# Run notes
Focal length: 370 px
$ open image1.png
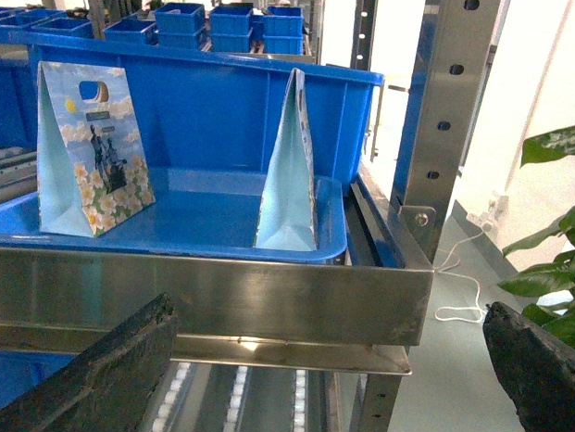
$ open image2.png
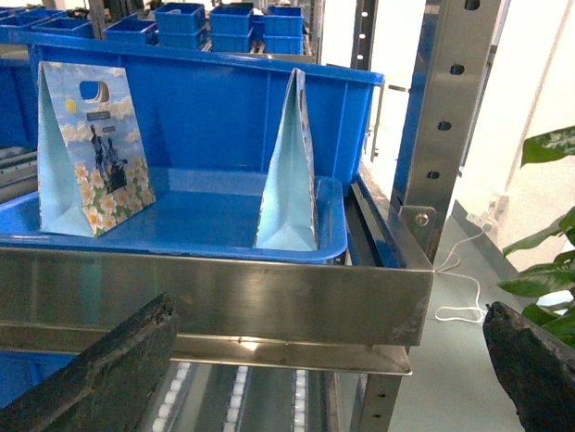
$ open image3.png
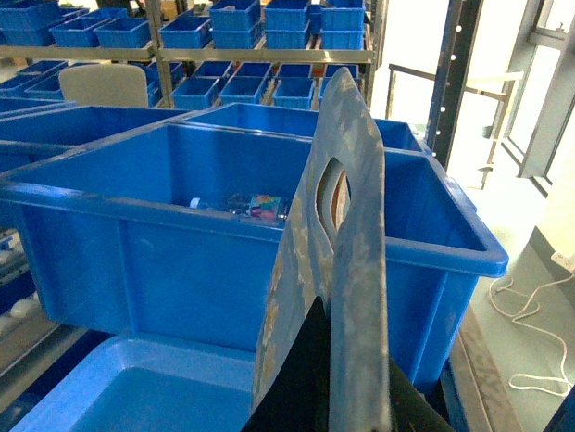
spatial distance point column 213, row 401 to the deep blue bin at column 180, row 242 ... 156 mm
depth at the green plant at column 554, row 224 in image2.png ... 989 mm
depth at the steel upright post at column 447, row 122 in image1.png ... 346 mm
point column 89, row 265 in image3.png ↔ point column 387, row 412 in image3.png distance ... 370 mm
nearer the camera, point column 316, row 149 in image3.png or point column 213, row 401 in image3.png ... point column 316, row 149 in image3.png
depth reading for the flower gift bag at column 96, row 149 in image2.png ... 366 mm
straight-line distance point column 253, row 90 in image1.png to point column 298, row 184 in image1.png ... 217 mm
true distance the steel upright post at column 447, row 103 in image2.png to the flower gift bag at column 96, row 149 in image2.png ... 335 mm
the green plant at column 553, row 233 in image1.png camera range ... 954 mm
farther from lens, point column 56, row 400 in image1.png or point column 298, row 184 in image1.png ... point column 298, row 184 in image1.png
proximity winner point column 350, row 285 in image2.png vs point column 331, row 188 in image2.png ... point column 350, row 285 in image2.png
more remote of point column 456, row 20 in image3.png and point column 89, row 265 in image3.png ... point column 456, row 20 in image3.png
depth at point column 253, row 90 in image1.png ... 478 mm
